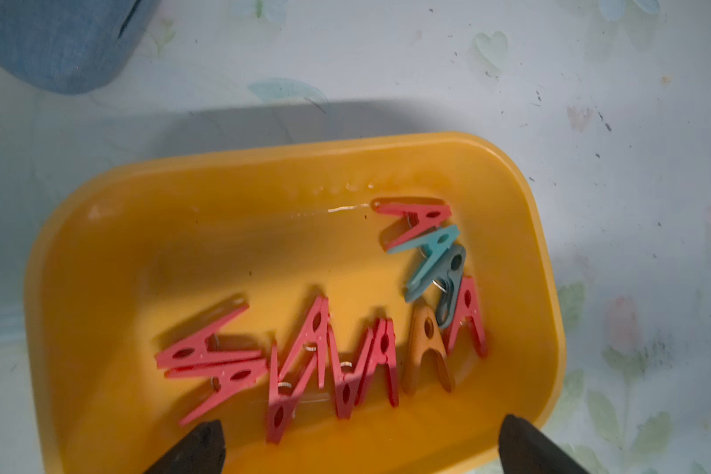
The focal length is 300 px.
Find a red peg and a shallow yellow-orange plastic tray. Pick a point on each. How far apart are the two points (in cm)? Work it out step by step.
Red peg: at (189, 352), depth: about 17.7 cm
Shallow yellow-orange plastic tray: at (174, 236), depth: about 18.1 cm
Difference across the image: about 6.6 cm
Depth difference = 18.1 - 17.7 = 0.4 cm
Straight-line distance = sqrt(difference across the image^2 + depth difference^2) = sqrt(6.6^2 + 0.4^2) = 6.6 cm
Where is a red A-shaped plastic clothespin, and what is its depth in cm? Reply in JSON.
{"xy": [468, 299], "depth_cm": 22.1}
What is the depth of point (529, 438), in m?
0.079
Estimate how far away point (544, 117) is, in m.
0.269
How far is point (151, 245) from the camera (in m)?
0.175
